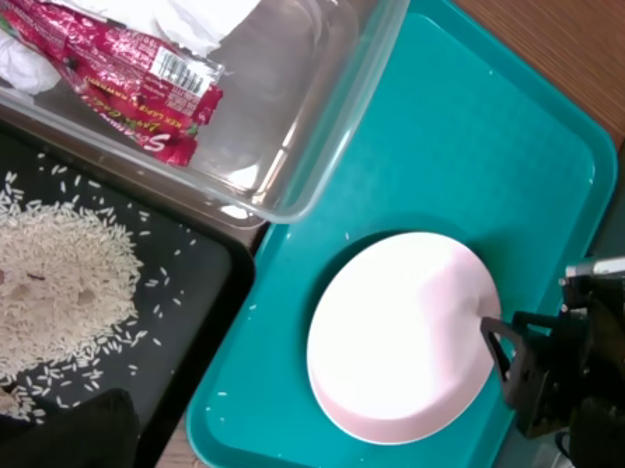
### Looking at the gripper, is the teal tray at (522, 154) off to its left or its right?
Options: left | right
right

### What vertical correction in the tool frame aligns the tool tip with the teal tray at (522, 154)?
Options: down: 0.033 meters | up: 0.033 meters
down: 0.033 meters

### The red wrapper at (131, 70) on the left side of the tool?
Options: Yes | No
Yes

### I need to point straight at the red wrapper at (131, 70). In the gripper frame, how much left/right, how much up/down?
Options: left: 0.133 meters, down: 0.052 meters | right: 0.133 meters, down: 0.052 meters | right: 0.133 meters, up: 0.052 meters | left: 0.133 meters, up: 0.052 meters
left: 0.133 meters, up: 0.052 meters

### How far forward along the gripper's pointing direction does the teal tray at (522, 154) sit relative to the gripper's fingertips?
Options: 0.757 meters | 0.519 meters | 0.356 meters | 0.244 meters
0.356 meters

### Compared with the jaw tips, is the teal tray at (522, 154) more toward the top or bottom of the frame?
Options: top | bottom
top

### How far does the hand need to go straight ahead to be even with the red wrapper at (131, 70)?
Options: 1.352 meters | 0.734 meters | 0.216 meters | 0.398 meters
0.216 meters

